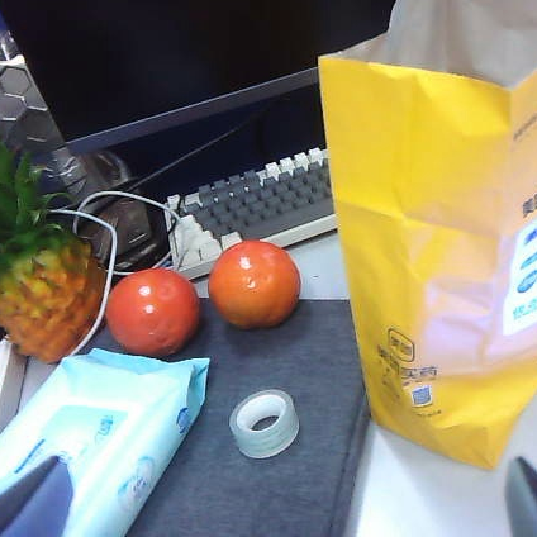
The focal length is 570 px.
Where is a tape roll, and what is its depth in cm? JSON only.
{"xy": [265, 421], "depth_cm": 41.9}
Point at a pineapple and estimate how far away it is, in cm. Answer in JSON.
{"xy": [37, 275], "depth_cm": 51.0}
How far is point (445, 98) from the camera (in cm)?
24.1
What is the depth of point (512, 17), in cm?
33.9
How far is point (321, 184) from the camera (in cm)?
67.6
